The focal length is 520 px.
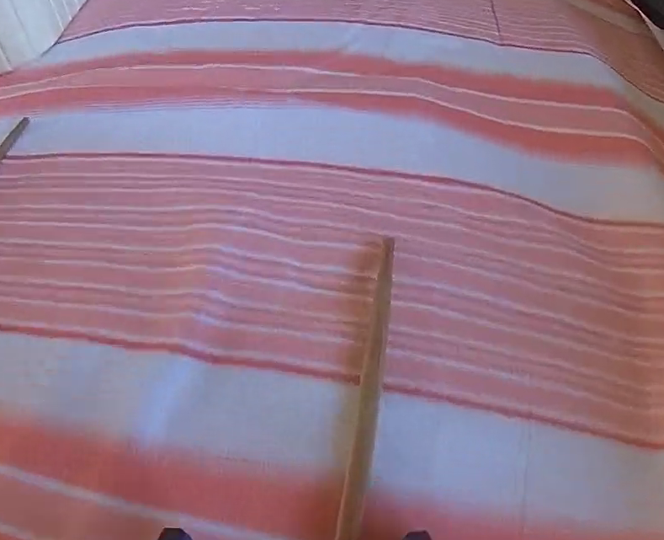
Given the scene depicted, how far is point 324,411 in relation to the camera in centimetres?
13.3

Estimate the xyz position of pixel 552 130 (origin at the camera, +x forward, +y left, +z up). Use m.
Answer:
(0.197, -0.090, 0.062)

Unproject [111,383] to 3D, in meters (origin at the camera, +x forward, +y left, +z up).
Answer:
(0.137, 0.064, -0.031)

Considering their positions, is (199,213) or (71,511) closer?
(71,511)

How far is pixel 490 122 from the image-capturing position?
0.199 meters

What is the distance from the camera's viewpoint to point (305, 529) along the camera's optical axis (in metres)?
0.115

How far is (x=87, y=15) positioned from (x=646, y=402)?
1.138 ft

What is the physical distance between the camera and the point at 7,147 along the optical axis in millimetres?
200

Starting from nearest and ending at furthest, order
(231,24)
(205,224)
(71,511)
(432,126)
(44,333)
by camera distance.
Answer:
(71,511) → (44,333) → (205,224) → (432,126) → (231,24)

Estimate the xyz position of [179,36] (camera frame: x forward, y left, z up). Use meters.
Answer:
(0.243, 0.074, 0.126)

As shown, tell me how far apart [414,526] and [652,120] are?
0.698 feet

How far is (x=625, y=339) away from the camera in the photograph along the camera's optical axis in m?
0.146

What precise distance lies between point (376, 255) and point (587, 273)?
7.2 centimetres

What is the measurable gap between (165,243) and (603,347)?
0.473ft

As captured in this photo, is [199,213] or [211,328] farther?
[199,213]

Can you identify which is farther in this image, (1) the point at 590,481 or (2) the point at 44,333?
(2) the point at 44,333

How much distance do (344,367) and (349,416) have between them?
0.014m

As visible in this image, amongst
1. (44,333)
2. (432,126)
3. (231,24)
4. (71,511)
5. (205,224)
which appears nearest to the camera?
(71,511)

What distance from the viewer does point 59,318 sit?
14.9 cm

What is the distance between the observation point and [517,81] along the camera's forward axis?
0.217 meters

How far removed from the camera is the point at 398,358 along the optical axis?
14.2cm

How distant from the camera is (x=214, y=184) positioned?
18.0 cm

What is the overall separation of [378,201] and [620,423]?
0.104m
